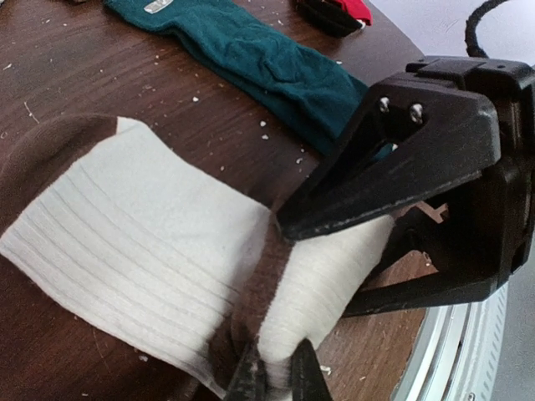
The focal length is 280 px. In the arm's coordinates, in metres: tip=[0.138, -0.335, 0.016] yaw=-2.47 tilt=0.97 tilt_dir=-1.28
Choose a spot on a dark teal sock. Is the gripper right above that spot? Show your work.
Dark teal sock: at (303, 87)
Spot straight below the gripper: (277, 352)
Gap right in the image ≈ 0.024 m
Gap up in the image ≈ 0.155 m
Image right, in the arm's axes = (cos(yaw), sin(yaw)) = (cos(-2.47), sin(-2.47)) = (-0.783, -0.622)
Image up, in the arm's axes = (-sin(yaw), cos(yaw)) = (0.622, -0.783)
Move = gap right * image right + gap up * image up = 0.024 * (-0.783, -0.622) + 0.155 * (0.622, -0.783) = (0.078, -0.136) m
Target = tip + move = (0.138, -0.335) + (0.078, -0.136) = (0.216, -0.471) m
Length of the move = sqrt(0.078^2 + (-0.136)^2) = 0.157 m
Lined up (within 0.02 m)? 0.157 >= 0.02, so no
